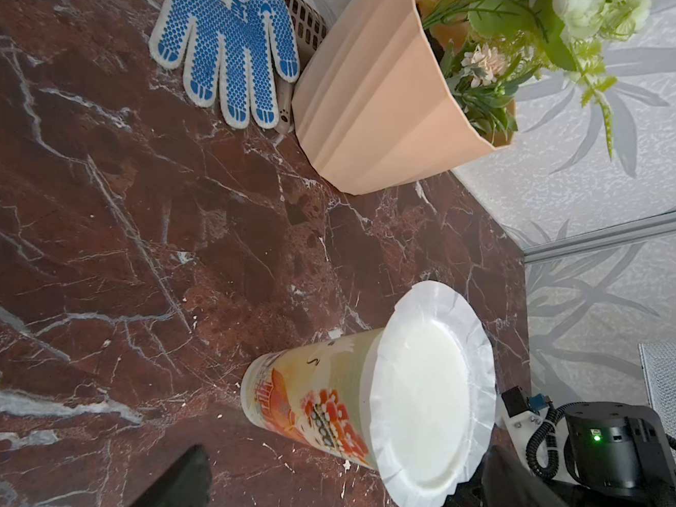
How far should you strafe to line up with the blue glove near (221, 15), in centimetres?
12.7 cm left

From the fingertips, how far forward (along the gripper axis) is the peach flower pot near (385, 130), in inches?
~10.6 in

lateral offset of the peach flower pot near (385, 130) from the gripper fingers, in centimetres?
3.5 cm right

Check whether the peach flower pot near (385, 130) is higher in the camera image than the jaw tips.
yes

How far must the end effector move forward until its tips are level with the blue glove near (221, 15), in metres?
~0.355 m

